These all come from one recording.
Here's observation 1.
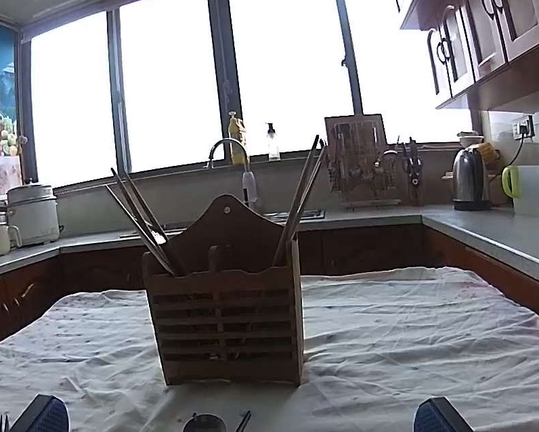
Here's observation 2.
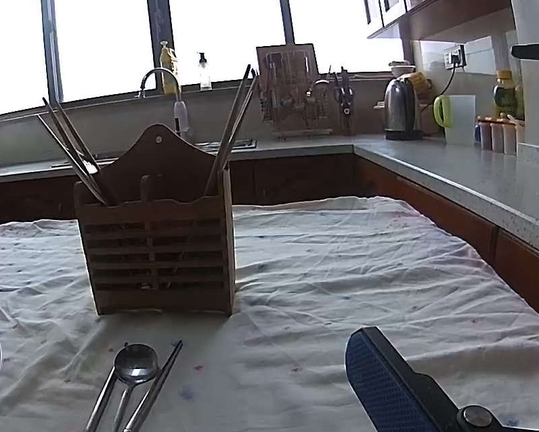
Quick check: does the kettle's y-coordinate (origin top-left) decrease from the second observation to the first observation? no
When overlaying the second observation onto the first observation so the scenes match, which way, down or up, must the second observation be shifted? down
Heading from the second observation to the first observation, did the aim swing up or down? up
